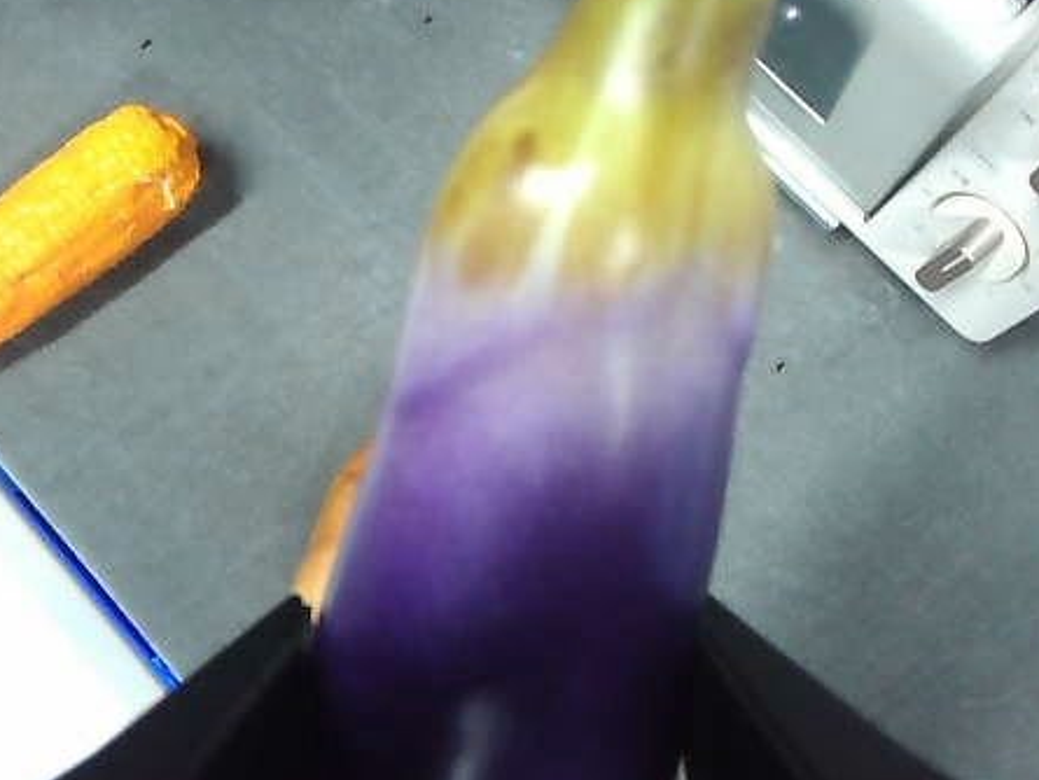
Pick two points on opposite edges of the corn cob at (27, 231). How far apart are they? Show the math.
Physical span ≈ 4.2 cm
Edge pixels: (0, 196), (73, 290)
Span in the image = √((73 − 0)² + (290 − 196)²) = 119 px
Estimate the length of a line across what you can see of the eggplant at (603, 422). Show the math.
Physical span ≈ 3.3 cm
Edge pixels: (391, 391), (728, 441)
Span in the image = √((728 − 391)² + (441 − 391)²) = 341 px
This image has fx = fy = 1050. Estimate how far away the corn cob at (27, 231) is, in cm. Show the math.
Distance from the camera = focal length × physical span ÷ span in the image = 1050 × 4.2 ÷ 119 = 37.1 cm
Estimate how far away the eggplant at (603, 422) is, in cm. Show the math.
Distance from the camera = focal length × physical span ÷ span in the image = 1050 × 3.3 ÷ 341 = 10.2 cm
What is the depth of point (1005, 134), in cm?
32.7
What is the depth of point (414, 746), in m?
0.097
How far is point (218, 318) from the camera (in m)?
0.423
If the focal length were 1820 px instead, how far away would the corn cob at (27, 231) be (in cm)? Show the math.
Distance from the camera = focal length × physical span ÷ span in the image = 1820 × 4.2 ÷ 119 = 64.2 cm
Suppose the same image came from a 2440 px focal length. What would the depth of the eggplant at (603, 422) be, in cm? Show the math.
Distance from the camera = focal length × physical span ÷ span in the image = 2440 × 3.3 ÷ 341 = 23.6 cm
